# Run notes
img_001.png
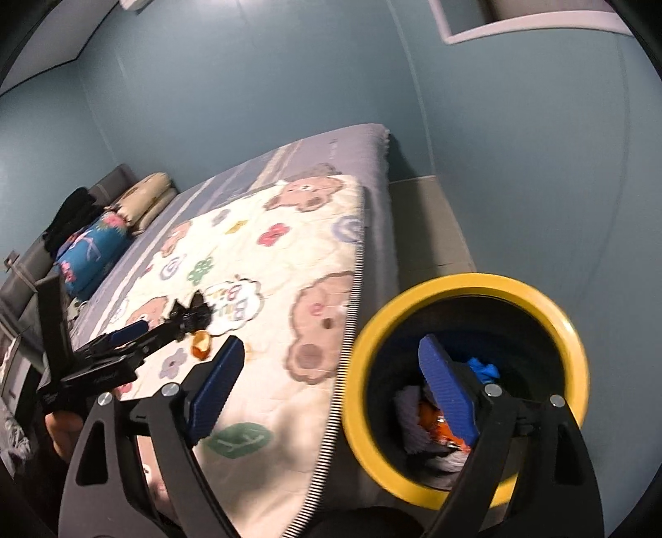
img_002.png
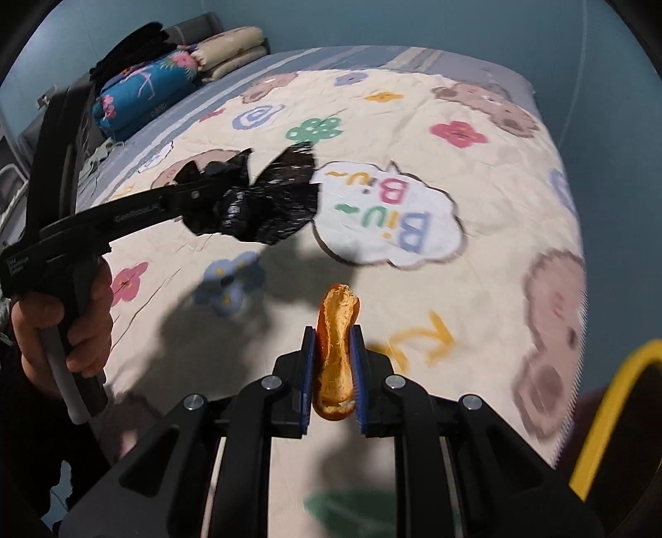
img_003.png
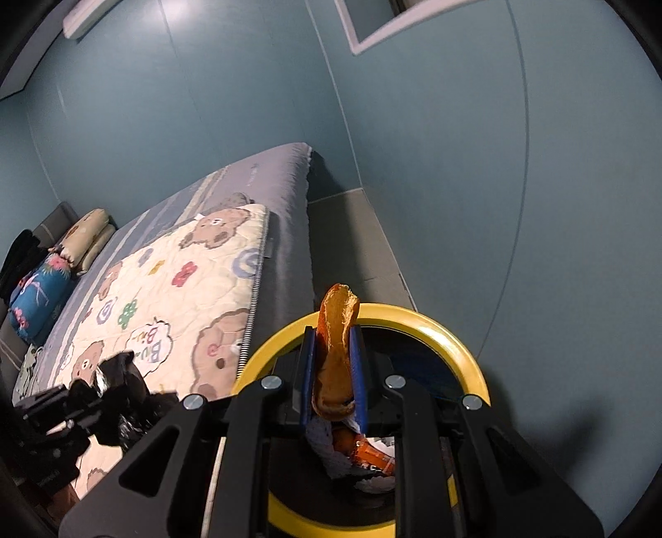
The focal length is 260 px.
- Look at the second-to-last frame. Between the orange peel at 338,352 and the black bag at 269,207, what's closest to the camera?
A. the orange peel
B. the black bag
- A.
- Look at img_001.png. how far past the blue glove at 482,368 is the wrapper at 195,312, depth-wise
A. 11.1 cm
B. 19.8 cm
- A.
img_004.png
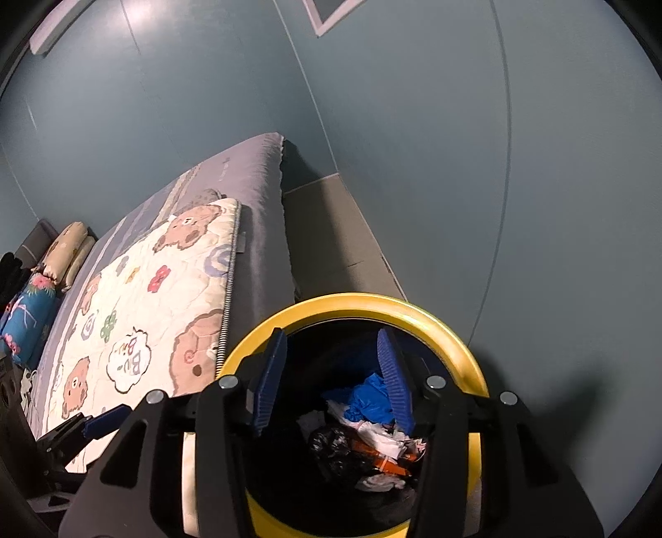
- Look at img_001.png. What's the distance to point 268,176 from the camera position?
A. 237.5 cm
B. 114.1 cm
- B.
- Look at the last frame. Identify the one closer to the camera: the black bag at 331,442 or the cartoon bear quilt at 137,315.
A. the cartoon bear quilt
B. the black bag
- B.
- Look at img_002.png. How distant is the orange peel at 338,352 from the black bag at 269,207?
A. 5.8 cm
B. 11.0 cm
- B.
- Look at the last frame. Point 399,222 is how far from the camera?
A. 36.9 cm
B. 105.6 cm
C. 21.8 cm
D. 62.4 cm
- D.
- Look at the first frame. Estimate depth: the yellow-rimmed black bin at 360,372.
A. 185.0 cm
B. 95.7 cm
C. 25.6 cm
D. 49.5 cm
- C.
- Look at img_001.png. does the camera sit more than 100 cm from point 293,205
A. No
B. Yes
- A.
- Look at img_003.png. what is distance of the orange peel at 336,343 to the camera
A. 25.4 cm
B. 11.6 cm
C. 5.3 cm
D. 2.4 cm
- B.
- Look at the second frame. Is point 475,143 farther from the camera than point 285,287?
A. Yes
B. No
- A.
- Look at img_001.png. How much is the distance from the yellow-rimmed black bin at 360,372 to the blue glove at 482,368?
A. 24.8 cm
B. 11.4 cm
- A.
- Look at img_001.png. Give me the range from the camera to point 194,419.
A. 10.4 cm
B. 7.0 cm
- B.
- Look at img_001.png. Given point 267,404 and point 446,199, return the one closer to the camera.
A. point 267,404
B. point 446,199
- A.
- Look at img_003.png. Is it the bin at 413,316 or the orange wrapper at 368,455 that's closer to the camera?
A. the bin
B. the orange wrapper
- A.
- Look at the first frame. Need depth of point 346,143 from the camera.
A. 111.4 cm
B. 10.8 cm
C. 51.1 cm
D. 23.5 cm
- A.
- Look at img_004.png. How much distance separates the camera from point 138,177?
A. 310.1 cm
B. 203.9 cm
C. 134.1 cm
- C.
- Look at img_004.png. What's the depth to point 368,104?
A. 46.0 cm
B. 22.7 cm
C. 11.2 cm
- A.
